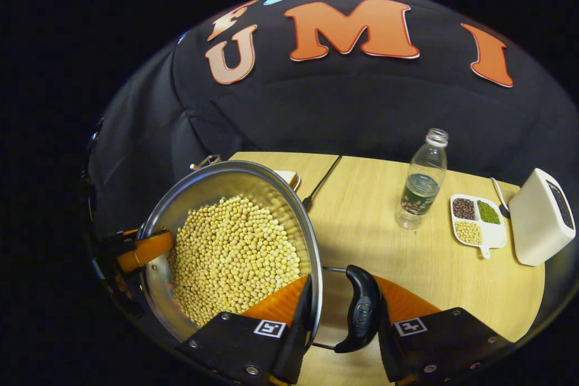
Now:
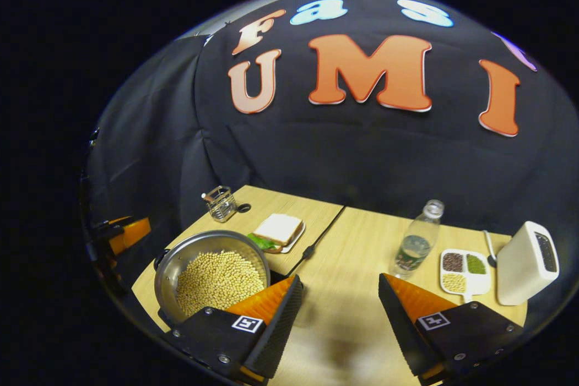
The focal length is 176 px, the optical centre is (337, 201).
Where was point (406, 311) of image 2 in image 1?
on the gripper
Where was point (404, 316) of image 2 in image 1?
on the gripper
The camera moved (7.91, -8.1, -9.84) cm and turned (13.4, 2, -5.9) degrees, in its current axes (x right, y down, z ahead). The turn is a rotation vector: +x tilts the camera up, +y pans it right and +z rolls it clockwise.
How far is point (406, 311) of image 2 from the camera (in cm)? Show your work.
Same point in image 1: it moves with the camera, so can't triangulate
Estimated depth: about 7.7 cm
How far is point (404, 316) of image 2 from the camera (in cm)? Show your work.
Same point in image 1: it moves with the camera, so can't triangulate
Estimated depth: about 7.5 cm
